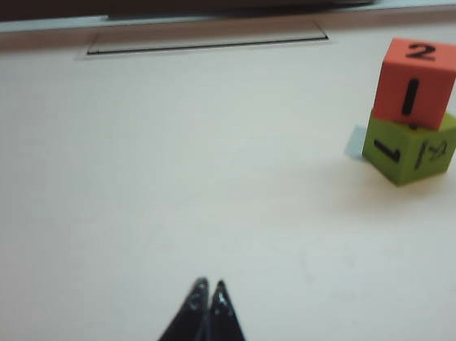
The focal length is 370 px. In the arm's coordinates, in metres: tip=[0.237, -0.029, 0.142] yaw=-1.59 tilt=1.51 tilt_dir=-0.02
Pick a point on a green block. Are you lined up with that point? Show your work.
Green block: pixel (409, 154)
Where the gripper would land if lowered straight down: below the image
Gap right in the image ≈ 0.130 m
Gap up in the image ≈ 0.184 m
Image right, in the arm's axes = (cos(yaw), sin(yaw)) = (cos(-1.59), sin(-1.59)) = (-0.019, -1.000)
Image up, in the arm's axes = (-sin(yaw), cos(yaw)) = (1.000, -0.019)
Move = gap right × image right + gap up × image up = 0.130 × (-0.019, -1.000) + 0.184 × (1.000, -0.019) = (0.182, -0.133) m
Goal = tip + move = (0.237, -0.029) + (0.182, -0.133) = (0.419, -0.162) m
Distance to move = √(0.182² + (-0.133)²) = 0.225 m
Lined up (within 0.02 m)? 0.225 ≥ 0.02, so no
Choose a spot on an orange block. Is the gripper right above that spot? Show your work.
Orange block: pixel (418, 70)
Where the gripper would land if lowered straight down: below the image
Gap right in the image ≈ 0.129 m
Gap up in the image ≈ 0.197 m
Image right, in the arm's axes = (cos(yaw), sin(yaw)) = (cos(-1.59), sin(-1.59)) = (-0.019, -1.000)
Image up, in the arm's axes = (-sin(yaw), cos(yaw)) = (1.000, -0.019)
Move = gap right × image right + gap up × image up = 0.129 × (-0.019, -1.000) + 0.197 × (1.000, -0.019) = (0.195, -0.133) m
Goal = tip + move = (0.237, -0.029) + (0.195, -0.133) = (0.432, -0.162) m
Distance to move = √(0.195² + (-0.133)²) = 0.236 m
Lined up (within 0.02 m)? 0.236 ≥ 0.02, so no
